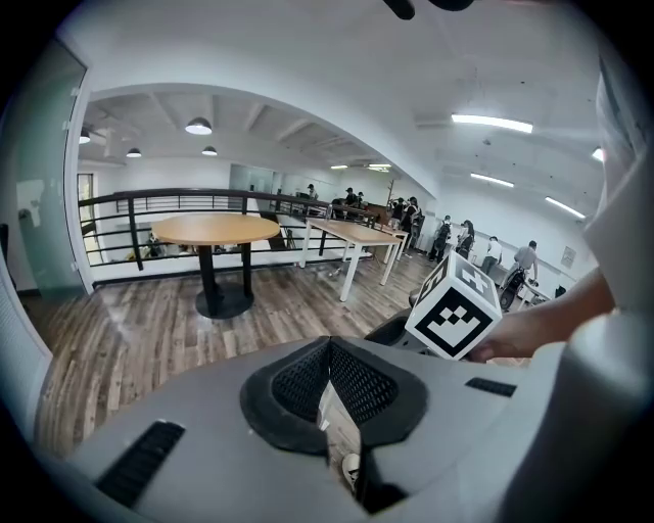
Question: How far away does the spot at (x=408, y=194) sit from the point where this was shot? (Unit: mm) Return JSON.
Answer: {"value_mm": 5338}

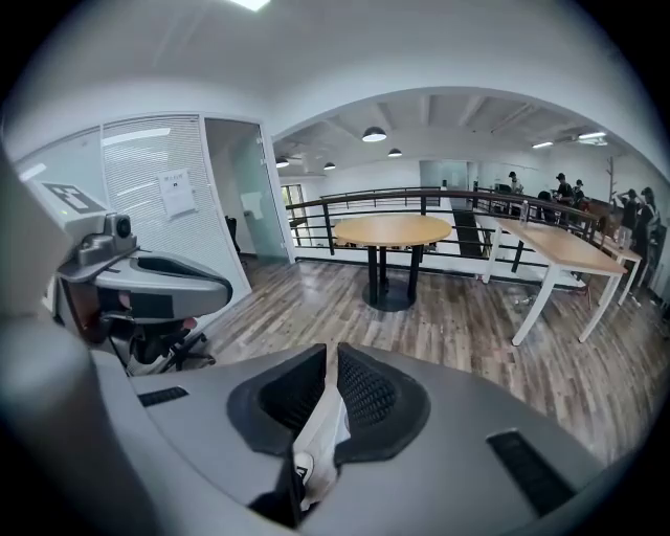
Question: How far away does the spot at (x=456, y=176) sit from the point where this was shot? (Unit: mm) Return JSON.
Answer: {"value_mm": 4973}

